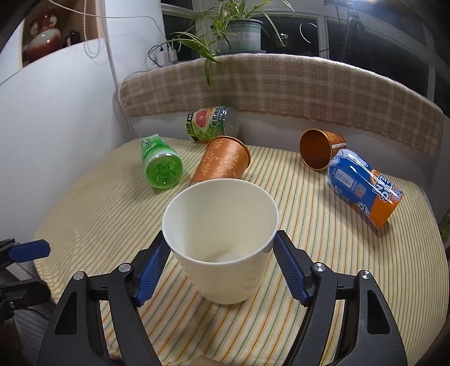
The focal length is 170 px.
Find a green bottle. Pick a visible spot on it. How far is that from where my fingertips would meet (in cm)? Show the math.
Where the fingertips would meet: pixel (223, 235), depth ≈ 12.9 cm
Green bottle: pixel (160, 166), depth ≈ 24.9 cm
Forward = object depth − fingertip depth = 24.9 − 12.9 = 12.0 cm
Right of the fingertips ≈ -9.4 cm
Down from the fingertips ≈ -6.8 cm
Straight-line distance = √(forward² + right² + down²) = √(12.0² + (-9.4)² + (-6.8)²) = 16.7 cm
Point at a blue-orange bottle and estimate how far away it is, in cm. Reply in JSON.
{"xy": [362, 183], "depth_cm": 16.6}
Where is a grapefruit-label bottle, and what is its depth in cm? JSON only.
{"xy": [211, 124], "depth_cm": 32.6}
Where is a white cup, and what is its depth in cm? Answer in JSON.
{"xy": [222, 239], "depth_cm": 15.2}
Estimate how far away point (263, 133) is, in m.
0.364
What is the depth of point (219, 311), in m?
0.132
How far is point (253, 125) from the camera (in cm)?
36.4
